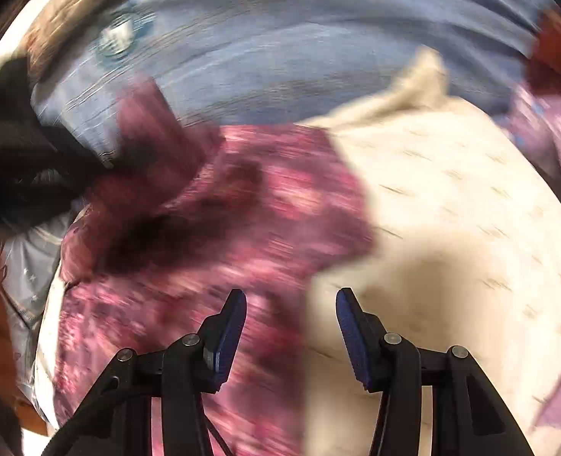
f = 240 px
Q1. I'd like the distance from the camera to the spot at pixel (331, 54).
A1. 24 cm

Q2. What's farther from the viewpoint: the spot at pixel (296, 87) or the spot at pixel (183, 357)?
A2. the spot at pixel (296, 87)

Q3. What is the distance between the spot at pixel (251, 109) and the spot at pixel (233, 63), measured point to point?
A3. 8 cm

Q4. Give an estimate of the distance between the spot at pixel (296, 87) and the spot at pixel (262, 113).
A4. 6 cm

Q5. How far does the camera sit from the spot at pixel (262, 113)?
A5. 31 cm

